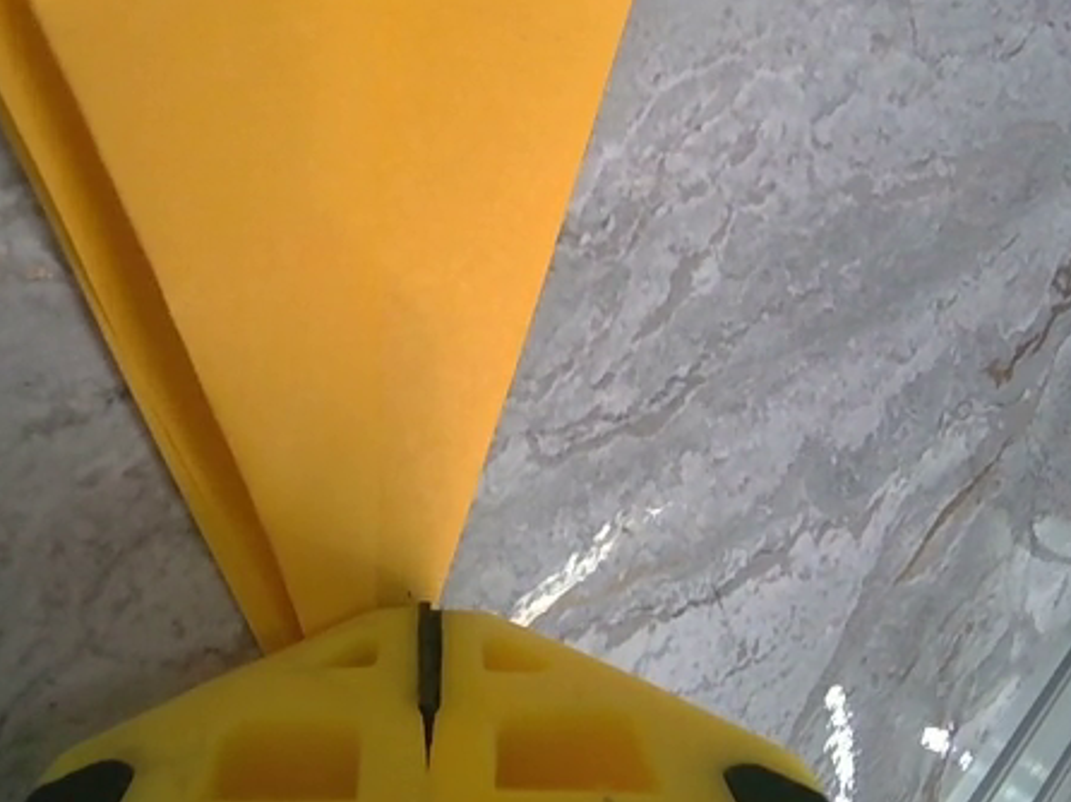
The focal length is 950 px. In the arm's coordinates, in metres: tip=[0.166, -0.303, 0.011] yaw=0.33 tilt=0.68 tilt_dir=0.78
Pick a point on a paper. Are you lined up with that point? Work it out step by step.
Paper: at (330, 94)
Spot straight below the gripper: (410, 656)
Gap right in the image: about -0.010 m
Gap up in the image: about 0.055 m
Image right, in the arm's axes = (cos(yaw), sin(yaw)) = (cos(0.33), sin(0.33)) = (0.946, 0.324)
Image up, in the arm's axes = (-sin(yaw), cos(yaw)) = (-0.324, 0.946)
Move = gap right * image right + gap up * image up = -0.010 * (0.946, 0.324) + 0.055 * (-0.324, 0.946) = (-0.027, 0.049) m
Goal = tip + move = (0.166, -0.303) + (-0.027, 0.049) = (0.139, -0.254) m
Length of the move = sqrt((-0.027)^2 + 0.049^2) = 0.056 m
Lined up (within 0.02 m)? 0.056 >= 0.02, so no
